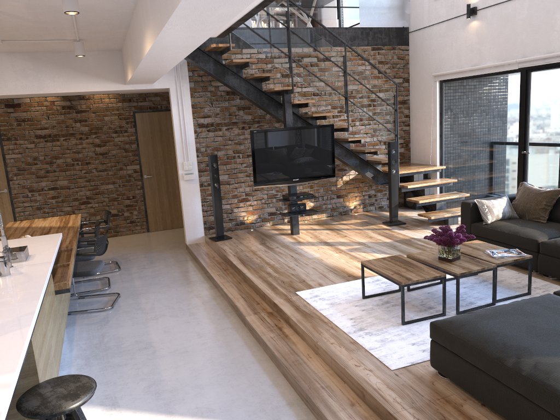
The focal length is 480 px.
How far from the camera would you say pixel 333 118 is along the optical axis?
769cm

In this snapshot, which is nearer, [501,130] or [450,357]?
[450,357]

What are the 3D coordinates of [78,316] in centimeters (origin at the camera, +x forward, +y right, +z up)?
(495, -206, -101)

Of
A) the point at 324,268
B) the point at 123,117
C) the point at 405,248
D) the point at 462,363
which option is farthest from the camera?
the point at 123,117

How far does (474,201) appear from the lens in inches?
211

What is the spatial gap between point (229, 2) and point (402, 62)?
617 cm

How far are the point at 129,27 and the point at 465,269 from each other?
399cm

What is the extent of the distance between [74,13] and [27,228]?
318 cm

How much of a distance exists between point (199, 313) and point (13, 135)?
198 inches

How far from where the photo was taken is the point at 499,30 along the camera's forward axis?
6203 mm

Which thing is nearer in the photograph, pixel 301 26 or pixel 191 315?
pixel 191 315

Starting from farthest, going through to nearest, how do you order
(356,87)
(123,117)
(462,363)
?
(123,117) → (356,87) → (462,363)

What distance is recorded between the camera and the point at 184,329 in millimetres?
4466

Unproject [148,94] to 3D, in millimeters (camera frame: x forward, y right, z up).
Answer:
(8319, -2256, 2112)

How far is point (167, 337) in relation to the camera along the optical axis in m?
4.32

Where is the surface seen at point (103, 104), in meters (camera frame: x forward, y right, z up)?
(8.09, -2.95, 1.89)

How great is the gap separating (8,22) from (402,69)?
5.77 m

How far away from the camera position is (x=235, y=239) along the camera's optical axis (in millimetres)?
6870

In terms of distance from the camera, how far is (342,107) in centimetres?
665

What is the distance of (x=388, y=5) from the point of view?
763 centimetres

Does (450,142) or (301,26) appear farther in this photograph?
(450,142)

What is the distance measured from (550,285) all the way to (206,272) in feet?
12.1

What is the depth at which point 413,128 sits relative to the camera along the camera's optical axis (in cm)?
814
